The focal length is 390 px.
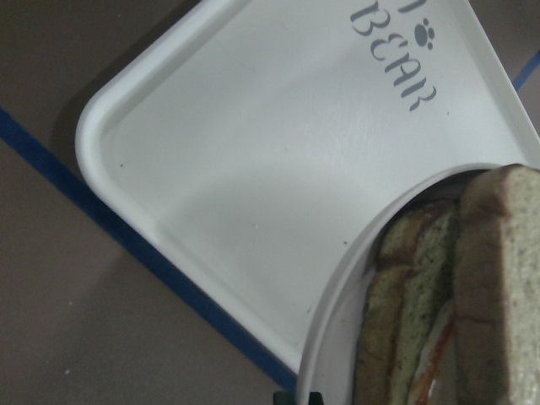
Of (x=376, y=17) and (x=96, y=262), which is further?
(x=376, y=17)

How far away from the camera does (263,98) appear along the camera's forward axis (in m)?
0.221

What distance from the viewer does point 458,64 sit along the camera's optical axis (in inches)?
11.32

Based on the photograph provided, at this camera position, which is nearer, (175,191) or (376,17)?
(175,191)

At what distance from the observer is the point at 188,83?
0.202 metres

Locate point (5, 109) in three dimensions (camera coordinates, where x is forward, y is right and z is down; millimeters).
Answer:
(171, -116, -42)

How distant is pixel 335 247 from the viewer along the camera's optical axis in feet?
0.813

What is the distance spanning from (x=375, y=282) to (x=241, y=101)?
11.8cm

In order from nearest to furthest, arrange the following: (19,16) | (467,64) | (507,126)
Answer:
1. (19,16)
2. (467,64)
3. (507,126)

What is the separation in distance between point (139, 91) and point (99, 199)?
5.6 centimetres

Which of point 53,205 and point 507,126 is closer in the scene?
point 53,205

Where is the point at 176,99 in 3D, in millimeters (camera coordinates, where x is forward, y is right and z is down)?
(200, -48, -53)

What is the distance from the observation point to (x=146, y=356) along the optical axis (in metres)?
0.203

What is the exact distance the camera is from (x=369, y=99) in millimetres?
253

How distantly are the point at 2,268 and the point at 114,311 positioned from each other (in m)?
0.053

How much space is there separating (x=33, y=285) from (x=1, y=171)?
0.174ft

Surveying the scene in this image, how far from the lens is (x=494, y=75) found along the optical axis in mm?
304

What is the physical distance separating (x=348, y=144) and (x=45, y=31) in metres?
0.171

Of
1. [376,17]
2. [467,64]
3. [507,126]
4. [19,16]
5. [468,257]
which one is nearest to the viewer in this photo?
[468,257]

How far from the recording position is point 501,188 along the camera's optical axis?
0.146 meters

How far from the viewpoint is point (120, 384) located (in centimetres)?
19.8

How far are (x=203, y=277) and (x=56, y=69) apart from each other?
0.121 m

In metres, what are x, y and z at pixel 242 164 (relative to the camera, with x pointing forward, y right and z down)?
(0.217, -0.015, -0.022)
